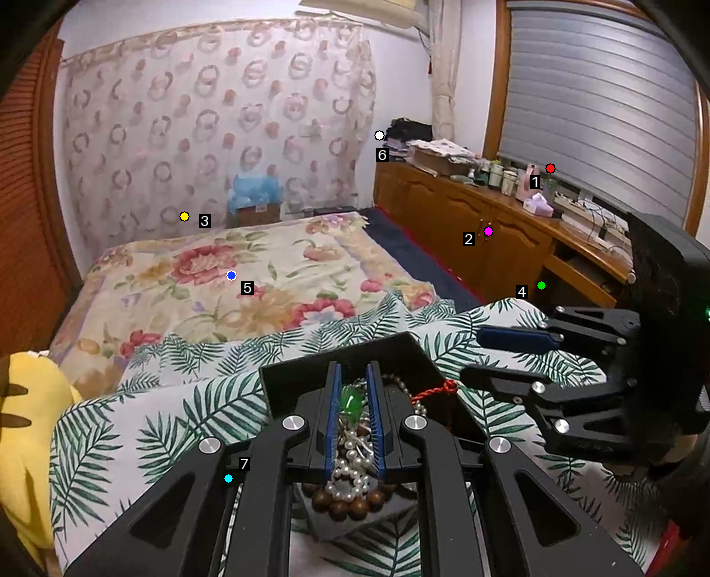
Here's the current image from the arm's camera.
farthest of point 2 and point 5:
Point 2
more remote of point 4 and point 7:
Point 4
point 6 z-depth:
1.88 meters
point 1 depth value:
1.21 meters
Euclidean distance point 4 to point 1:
0.78 meters
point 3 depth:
1.56 meters
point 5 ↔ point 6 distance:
1.71 meters
